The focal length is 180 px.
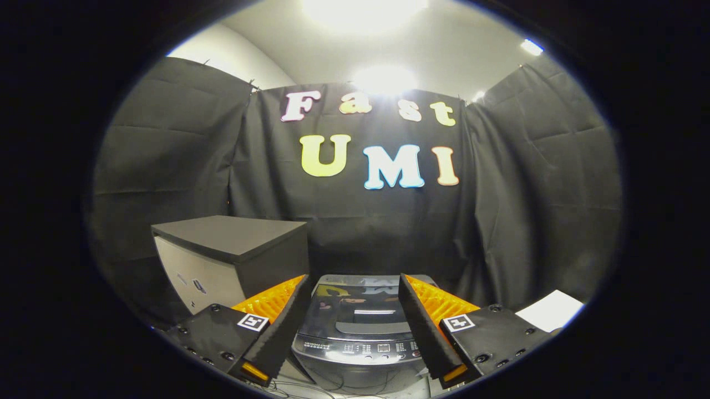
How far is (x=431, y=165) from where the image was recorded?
1071 millimetres

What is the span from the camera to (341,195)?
1.061m

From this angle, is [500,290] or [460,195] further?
[460,195]

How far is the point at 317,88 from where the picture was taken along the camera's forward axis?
1.100 m

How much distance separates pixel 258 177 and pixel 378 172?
0.741 m

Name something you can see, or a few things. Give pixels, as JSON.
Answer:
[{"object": "white flat sheet", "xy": [552, 310]}, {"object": "control panel", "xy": [363, 349]}]

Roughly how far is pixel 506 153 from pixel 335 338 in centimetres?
126.8

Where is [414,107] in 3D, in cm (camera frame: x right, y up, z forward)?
(39.4, 84.5, 109.9)

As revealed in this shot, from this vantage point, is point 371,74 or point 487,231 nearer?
point 487,231

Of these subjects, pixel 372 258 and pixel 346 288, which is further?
pixel 372 258

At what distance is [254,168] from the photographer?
97.3 cm

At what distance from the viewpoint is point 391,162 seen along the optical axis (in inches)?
41.69

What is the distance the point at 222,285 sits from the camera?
8.31 inches

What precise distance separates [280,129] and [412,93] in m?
1.045

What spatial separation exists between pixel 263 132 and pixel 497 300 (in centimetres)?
186.1

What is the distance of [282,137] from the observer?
3.394 feet

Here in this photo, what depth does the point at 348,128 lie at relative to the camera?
109.8cm

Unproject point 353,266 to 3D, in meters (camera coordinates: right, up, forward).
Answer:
(-0.043, -0.398, 1.021)
